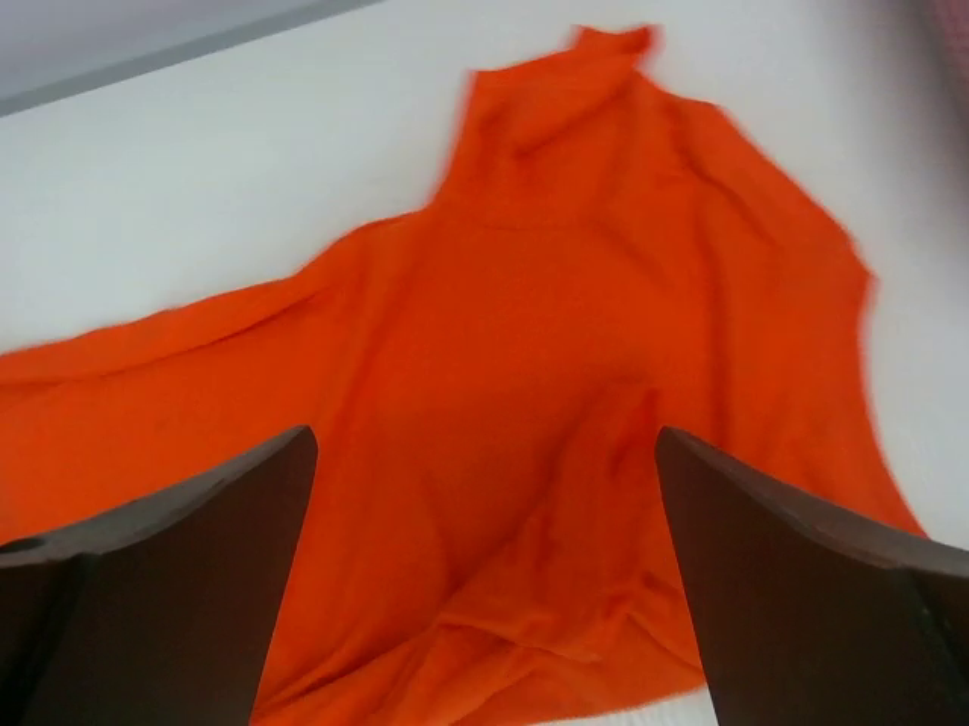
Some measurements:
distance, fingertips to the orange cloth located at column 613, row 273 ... 230 mm
